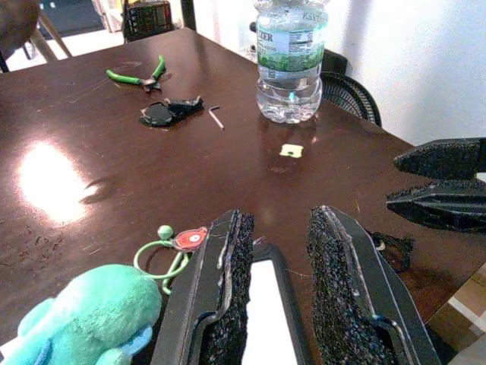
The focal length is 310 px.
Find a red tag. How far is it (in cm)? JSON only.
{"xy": [178, 243], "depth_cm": 25.1}
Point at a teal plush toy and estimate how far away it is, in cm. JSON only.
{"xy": [84, 319], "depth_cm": 16.5}
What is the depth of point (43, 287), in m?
0.233
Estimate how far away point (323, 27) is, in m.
0.315
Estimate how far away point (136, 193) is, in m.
0.303
